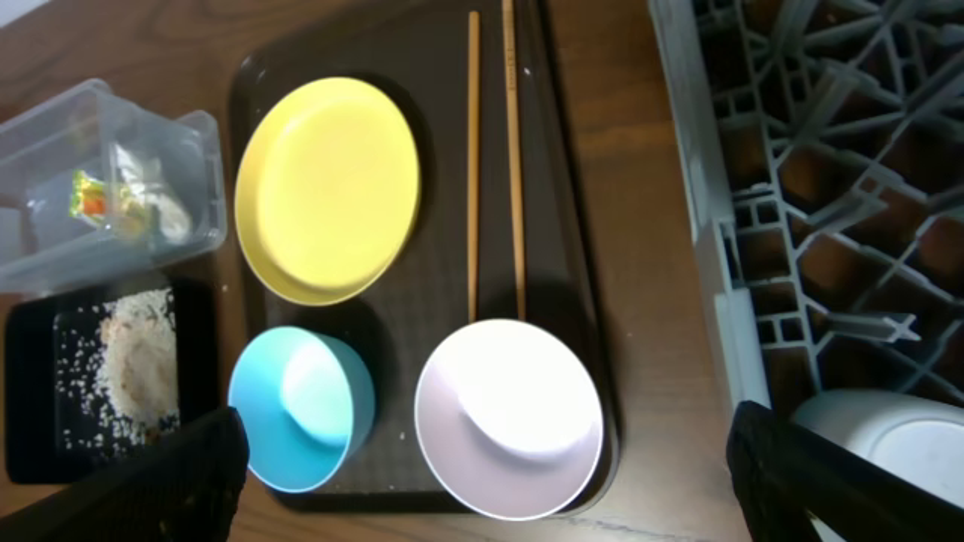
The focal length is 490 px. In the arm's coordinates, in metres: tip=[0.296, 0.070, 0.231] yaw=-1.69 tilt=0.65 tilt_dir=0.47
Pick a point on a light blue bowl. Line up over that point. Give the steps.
Light blue bowl: pixel (303, 390)
Where the gripper would land: (623, 357)
Gap right in the image ≈ -0.259 m
Gap up in the image ≈ -0.037 m
Image right, in the arm's axes = (cos(yaw), sin(yaw)) = (cos(-1.69), sin(-1.69)) = (-0.119, -0.993)
Image up, in the arm's axes = (-sin(yaw), cos(yaw)) = (0.993, -0.119)
Move = gap right × image right + gap up × image up = -0.259 × (-0.119, -0.993) + (-0.037) × (0.993, -0.119) = (-0.006, 0.262) m
Target = tip + move = (0.296, 0.070) + (-0.006, 0.262) = (0.290, 0.332) m
Distance to move = √((-0.006)² + 0.262²) = 0.262 m
Lined up before moving (within 0.02 m)? 0.262 ≥ 0.02, so no
